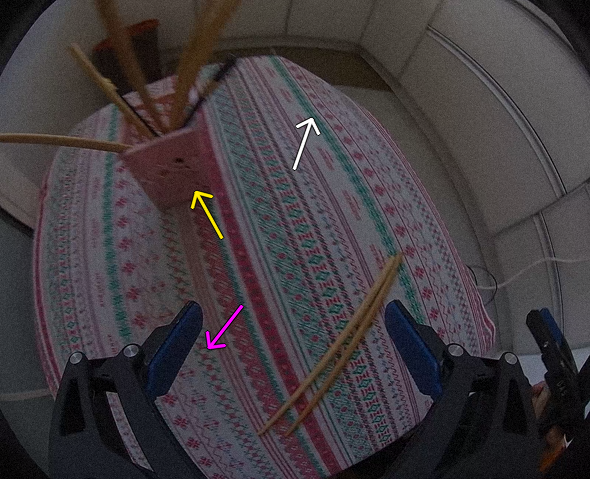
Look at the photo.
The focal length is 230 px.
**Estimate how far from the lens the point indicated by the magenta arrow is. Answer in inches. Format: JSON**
{"result_in": 7.6}

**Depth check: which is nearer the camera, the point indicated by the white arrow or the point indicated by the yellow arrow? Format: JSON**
{"result": "point indicated by the yellow arrow"}

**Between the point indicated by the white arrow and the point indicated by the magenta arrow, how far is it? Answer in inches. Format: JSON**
{"result_in": 12.9}

